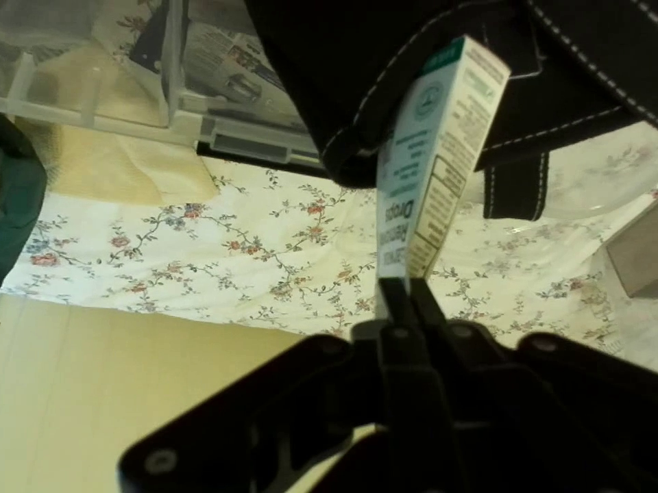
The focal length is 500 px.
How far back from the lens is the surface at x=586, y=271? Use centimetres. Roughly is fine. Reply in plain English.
It's roughly 86 centimeters from the lens.

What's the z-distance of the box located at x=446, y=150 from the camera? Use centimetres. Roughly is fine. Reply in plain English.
About 16 centimeters.

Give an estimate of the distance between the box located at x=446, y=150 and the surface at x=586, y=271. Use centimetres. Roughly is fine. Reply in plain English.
Roughly 81 centimeters.

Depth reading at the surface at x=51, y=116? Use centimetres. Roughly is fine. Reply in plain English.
The depth is 23 centimeters.

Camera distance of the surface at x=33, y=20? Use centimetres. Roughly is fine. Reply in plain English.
Maybe 26 centimeters.

